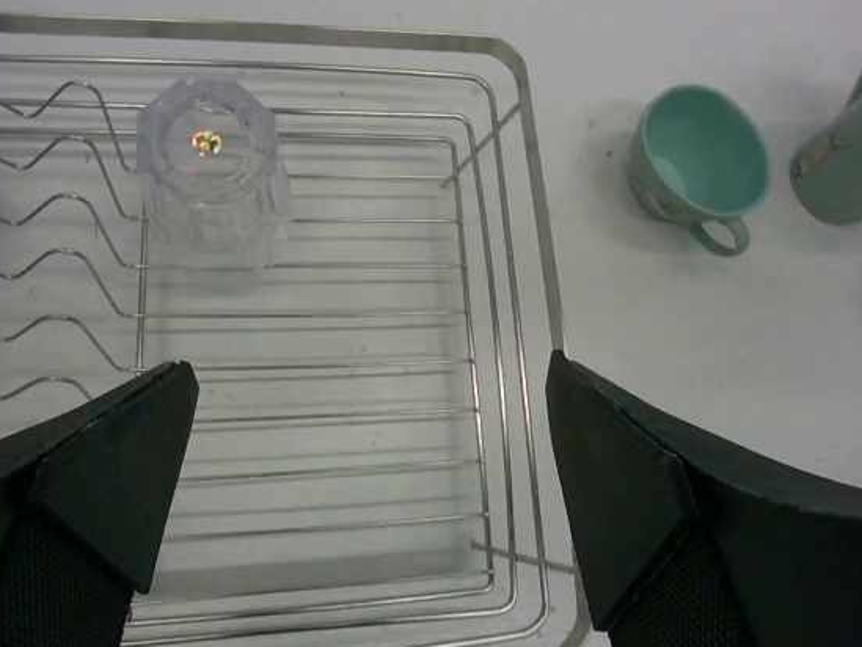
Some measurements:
1. Imagine a barrier running down the left edge of the frame. Which would be nearer to it sideways, the green mug at (699, 171) or the mint mug at (839, 171)?
the green mug
2. To put a marker next to the green mug at (699, 171) on the side nearest the mint mug at (839, 171), should it go on the right or left of the green mug at (699, 171) in the photo?
right
